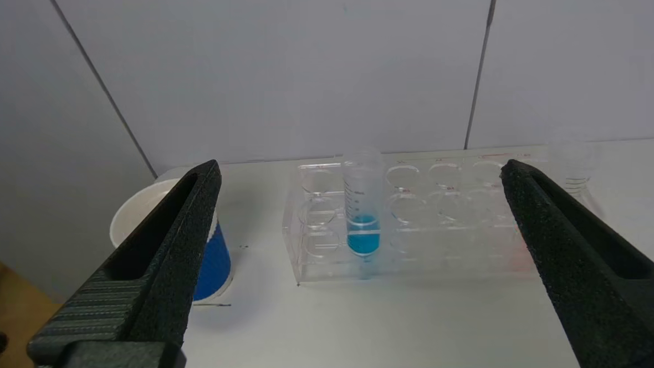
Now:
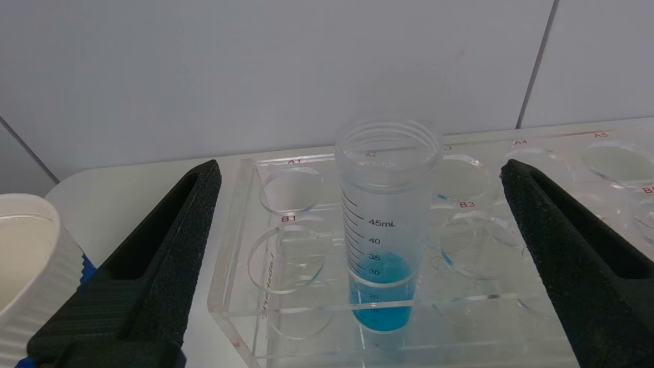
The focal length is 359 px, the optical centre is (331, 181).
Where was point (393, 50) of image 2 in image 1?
[381, 97]
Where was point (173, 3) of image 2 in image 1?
[248, 68]
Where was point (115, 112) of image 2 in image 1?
[201, 129]
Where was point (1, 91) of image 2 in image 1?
[133, 115]
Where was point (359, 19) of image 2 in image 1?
[360, 80]
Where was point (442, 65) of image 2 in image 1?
[412, 107]
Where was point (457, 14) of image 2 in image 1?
[420, 78]
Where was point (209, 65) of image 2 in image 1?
[265, 103]
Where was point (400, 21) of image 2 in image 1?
[385, 81]
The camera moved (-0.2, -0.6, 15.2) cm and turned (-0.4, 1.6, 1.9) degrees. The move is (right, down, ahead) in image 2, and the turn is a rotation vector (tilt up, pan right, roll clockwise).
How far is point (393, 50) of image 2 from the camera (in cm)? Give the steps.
Same point in image 1: (381, 97)
Lens distortion: small
With the camera's turn undone = (381, 97) rotated by (0.4, -1.6, -1.9) degrees = (368, 93)
Disparity in y = 93 - 50 = 43 px
Pixels from centre = 93 - 181 = -88 px
Depth = (focal length * move down - pixels from centre * move ahead) / disparity = (359 * (-0.6) - (-88) * 15.2) / 43 = (-215.4 - (-1337.6)) / 43 = 1122.2 / 43 = 26.1 cm
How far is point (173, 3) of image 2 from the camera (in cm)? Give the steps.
Same point in image 1: (248, 68)
Lens distortion: small
With the camera's turn undone = (248, 68) rotated by (0.4, -1.6, -1.9) degrees = (233, 67)
Disparity in y = 67 - 3 = 64 px
Pixels from centre = 67 - 181 = -114 px
Depth = (focal length * move down - pixels from centre * move ahead) / disparity = (359 * (-0.6) - (-114) * 15.2) / 64 = (-215.4 - (-1732.8)) / 64 = 1517.4 / 64 = 23.7 cm
